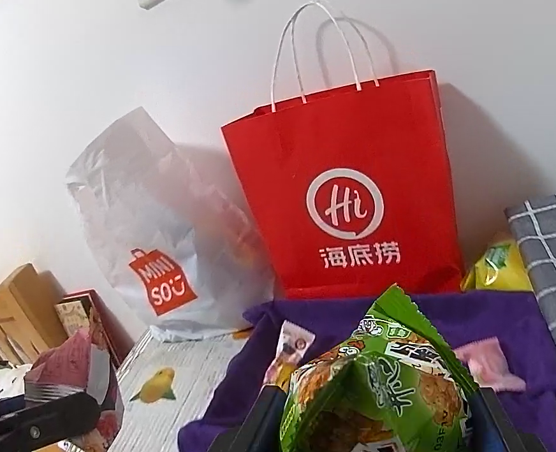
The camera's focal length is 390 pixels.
<question>How much further away from here is the spot at [44, 255] than the spot at [183, 38]? Use meters. Just the number.</question>
<answer>0.360</answer>
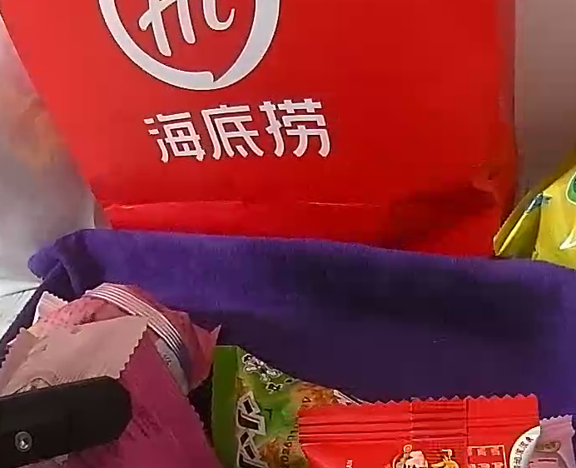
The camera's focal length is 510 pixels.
<question>How much further away from here is the spot at [161, 241] than the spot at [53, 370]? Use meters. Just the number.</question>
<answer>0.123</answer>
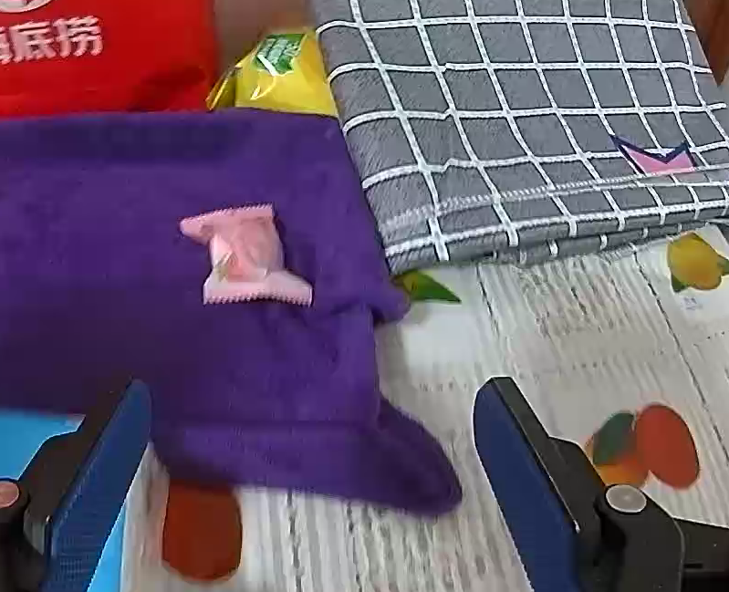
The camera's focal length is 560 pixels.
<question>How much further away from here is the spot at [328, 351] than the spot at [280, 583]? Use meters. Just the number.</question>
<answer>0.046</answer>
